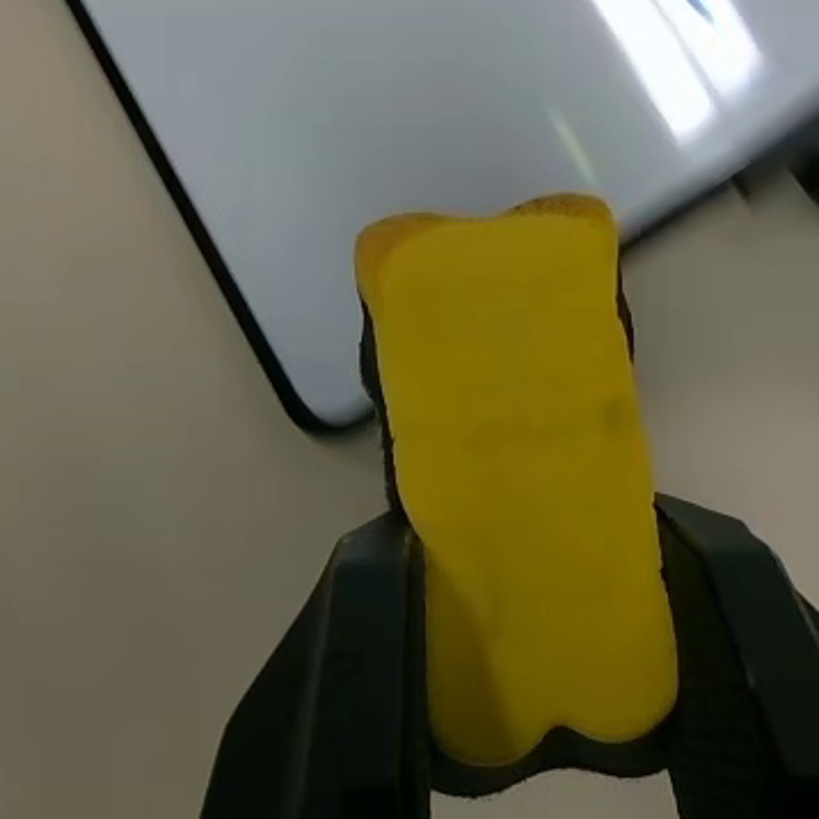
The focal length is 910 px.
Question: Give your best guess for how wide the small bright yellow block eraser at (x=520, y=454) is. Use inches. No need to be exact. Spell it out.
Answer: One inch

